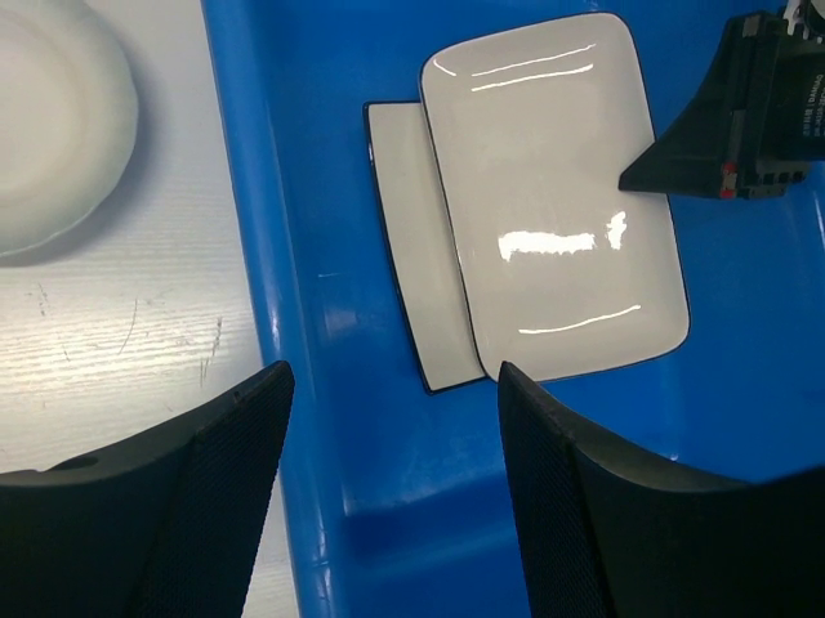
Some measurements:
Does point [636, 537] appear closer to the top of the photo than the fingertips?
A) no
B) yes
A
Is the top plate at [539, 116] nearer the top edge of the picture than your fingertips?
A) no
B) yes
B
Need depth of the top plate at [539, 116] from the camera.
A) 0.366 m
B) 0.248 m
A
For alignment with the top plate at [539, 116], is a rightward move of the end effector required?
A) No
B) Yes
B
